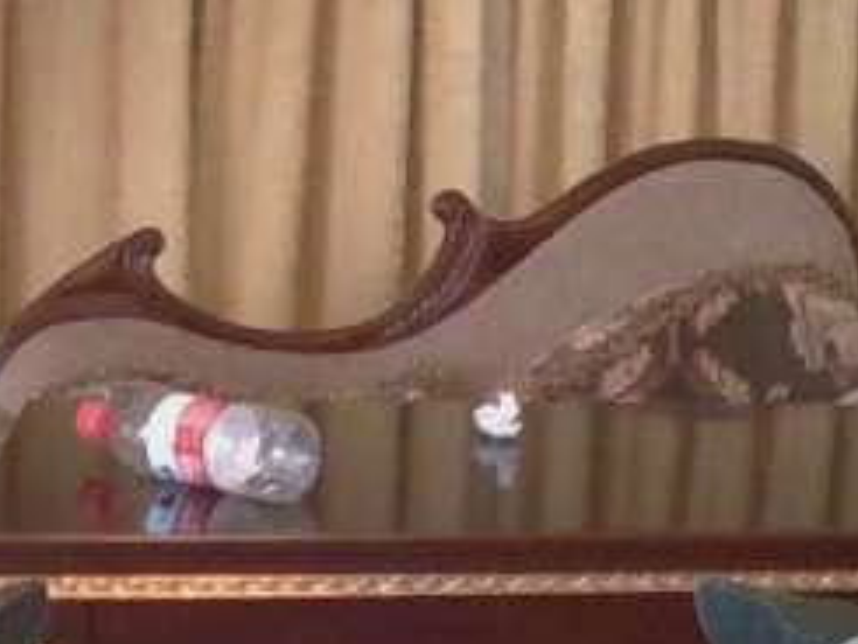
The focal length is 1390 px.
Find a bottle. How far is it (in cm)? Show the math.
Pixel: (257, 453)
Edge pixels: (188, 485), (207, 396)
Apparent size = √((207 − 188)² + (485 − 396)²) = 91 px
Actual size ≈ 6.6 cm
Distance from the camera = focal length × actual size ÷ apparent size = 1390 × 6.6 ÷ 91 = 100.8 cm
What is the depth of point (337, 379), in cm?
242.7
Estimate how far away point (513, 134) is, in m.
3.105
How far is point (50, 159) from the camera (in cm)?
299.2
